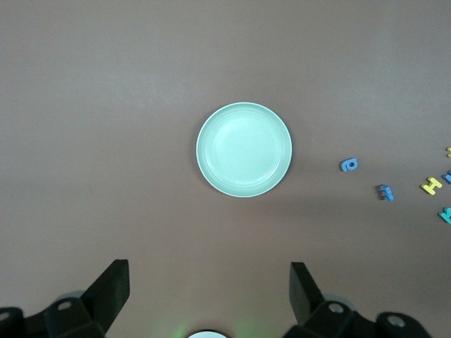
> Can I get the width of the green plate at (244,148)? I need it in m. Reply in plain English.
Best guess: 0.200 m.
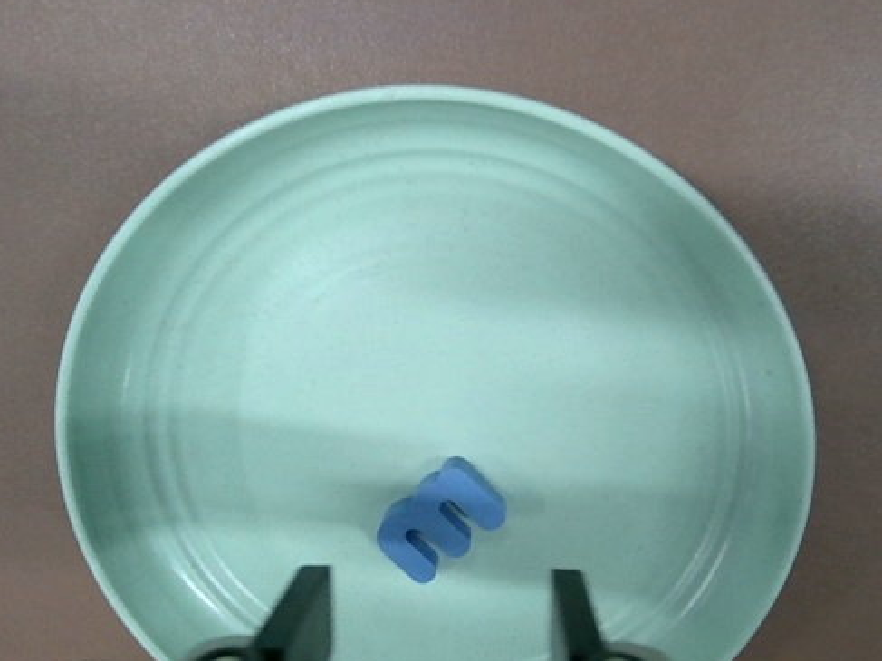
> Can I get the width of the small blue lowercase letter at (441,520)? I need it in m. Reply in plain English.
Best guess: 0.025 m.
